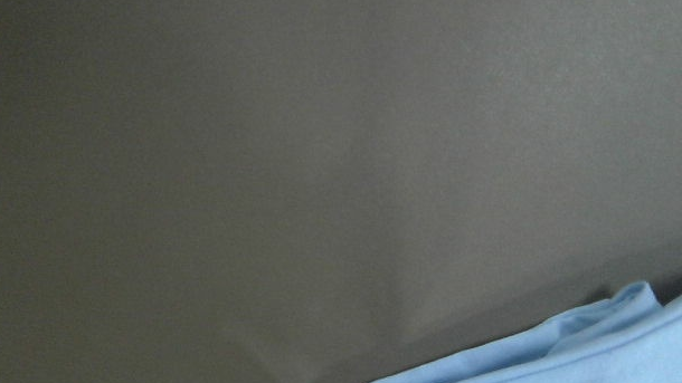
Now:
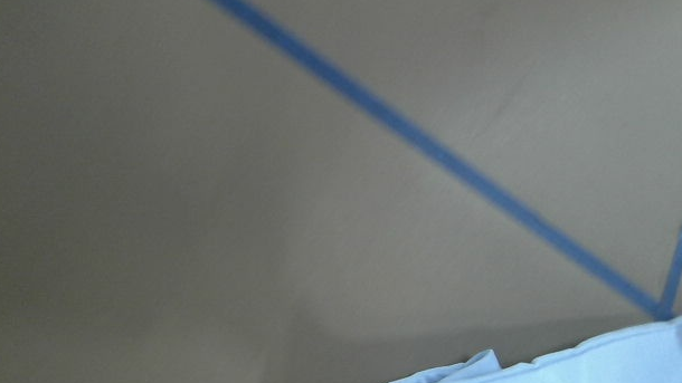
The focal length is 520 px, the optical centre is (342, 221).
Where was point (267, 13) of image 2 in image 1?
out of view
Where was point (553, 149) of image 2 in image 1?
out of view
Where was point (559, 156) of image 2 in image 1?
out of view
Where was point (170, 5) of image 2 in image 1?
out of view
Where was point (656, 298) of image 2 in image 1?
out of view
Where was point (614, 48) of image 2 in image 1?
out of view
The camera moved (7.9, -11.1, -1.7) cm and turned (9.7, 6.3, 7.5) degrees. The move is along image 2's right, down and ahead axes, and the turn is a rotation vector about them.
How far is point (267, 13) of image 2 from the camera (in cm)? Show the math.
Same point in image 1: out of view, so can't triangulate
Estimated depth: about 23.7 cm
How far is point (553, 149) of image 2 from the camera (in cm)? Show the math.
Same point in image 1: out of view, so can't triangulate
Estimated depth: about 28.7 cm
